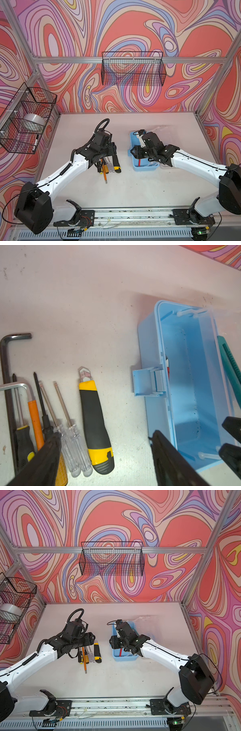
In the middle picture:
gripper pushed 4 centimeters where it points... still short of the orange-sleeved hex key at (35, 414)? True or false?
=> True.
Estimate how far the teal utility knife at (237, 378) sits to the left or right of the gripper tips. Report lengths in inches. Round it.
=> 10 inches right.
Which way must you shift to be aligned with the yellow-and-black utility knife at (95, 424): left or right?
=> Left.
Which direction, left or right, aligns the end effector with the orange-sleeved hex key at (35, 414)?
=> Left.
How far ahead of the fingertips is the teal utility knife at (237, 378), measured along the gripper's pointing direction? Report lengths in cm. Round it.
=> 15 centimeters.
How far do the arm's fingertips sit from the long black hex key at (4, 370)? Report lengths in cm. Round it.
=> 19 centimeters.
